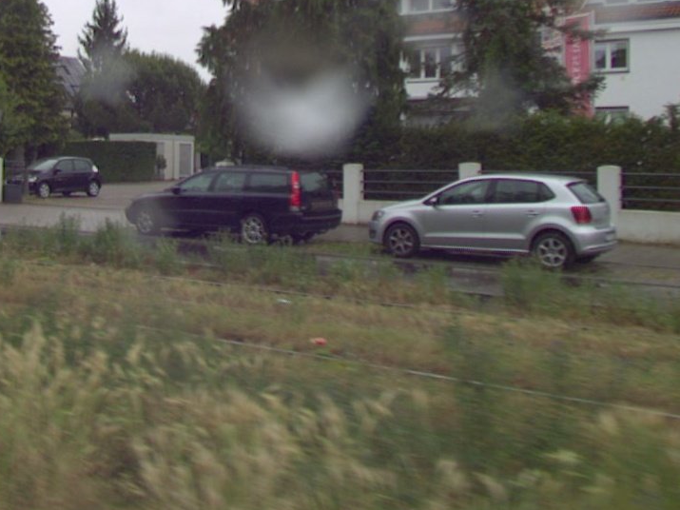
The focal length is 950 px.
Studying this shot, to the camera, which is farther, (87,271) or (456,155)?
(456,155)

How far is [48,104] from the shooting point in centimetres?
4230

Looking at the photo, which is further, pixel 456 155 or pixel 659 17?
pixel 659 17

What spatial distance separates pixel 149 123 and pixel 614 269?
191ft

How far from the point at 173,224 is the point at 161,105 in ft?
165

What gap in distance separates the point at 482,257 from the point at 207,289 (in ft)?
18.5

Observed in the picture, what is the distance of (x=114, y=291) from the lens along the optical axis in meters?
11.3

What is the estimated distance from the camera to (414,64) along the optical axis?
75.6ft

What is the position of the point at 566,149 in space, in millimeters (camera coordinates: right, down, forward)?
(4506, -2145, 20706)

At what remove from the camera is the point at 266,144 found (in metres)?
23.9

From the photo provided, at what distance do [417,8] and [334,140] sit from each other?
1357 inches

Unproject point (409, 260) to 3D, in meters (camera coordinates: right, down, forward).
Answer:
(1.09, 0.07, 16.63)

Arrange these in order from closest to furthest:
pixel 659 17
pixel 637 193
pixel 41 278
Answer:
pixel 41 278 < pixel 637 193 < pixel 659 17

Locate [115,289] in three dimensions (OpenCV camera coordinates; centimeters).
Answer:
(-272, 44, 1139)

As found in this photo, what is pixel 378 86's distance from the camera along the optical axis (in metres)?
23.2

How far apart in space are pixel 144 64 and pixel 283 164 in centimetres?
4902

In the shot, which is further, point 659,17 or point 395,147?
point 659,17

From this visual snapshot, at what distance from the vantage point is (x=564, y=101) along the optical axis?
2195 cm

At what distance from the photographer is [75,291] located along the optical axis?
36.5 feet

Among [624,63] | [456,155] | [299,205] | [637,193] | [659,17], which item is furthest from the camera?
[624,63]

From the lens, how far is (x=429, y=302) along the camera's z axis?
11.1m

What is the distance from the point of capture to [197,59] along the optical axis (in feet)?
77.8

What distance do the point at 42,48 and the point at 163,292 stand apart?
3523 centimetres
